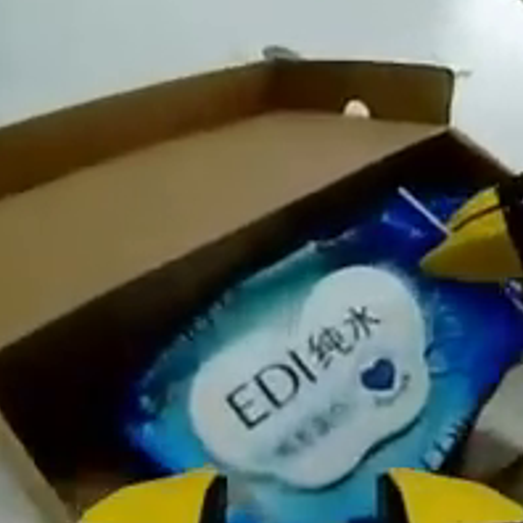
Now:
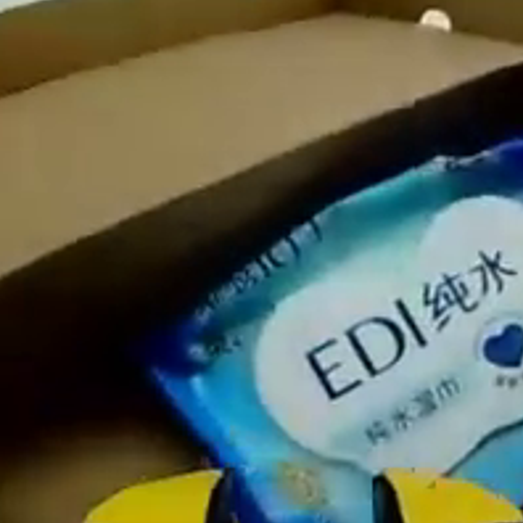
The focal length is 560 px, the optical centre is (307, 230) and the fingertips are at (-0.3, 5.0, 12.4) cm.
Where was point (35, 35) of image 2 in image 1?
[37, 145]
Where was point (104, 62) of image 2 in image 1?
[89, 163]
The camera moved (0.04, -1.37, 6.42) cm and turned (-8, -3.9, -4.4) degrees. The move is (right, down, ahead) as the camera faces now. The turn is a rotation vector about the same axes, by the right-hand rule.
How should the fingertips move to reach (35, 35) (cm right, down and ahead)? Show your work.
Match in image 1: (37, 145)
Lens distortion: too large to triangulate
Depth ≈ 22.6 cm
Right of the camera ≈ -12.6 cm
Down from the camera ≈ -9.0 cm
From the fingertips = (right, down, depth) − fingertips = (-12.6, -9.0, 22.6) − (-0.3, 5.0, 12.4) = (-12.3, -14.0, 10.2) cm
Between the fingers? no
